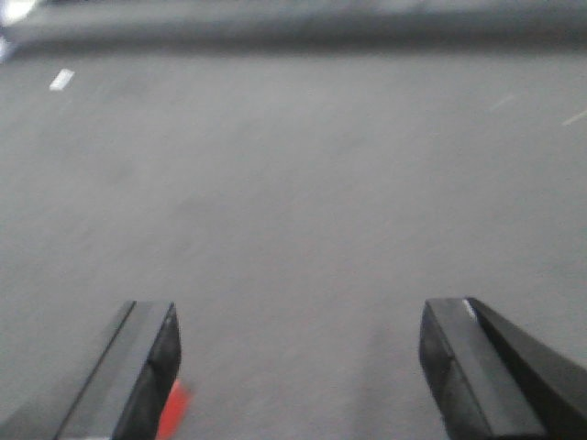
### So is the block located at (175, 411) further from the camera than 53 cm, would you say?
nope

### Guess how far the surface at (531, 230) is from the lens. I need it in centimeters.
The depth of the surface at (531, 230) is 47.2 cm.

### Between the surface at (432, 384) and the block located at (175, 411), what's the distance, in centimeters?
The distance separating the surface at (432, 384) and the block located at (175, 411) is roughly 33.3 cm.

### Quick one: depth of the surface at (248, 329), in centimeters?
The surface at (248, 329) sits 43.2 cm from the camera.

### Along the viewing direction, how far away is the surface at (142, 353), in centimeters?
The distance between the camera and the surface at (142, 353) comes out to 9.6 cm.

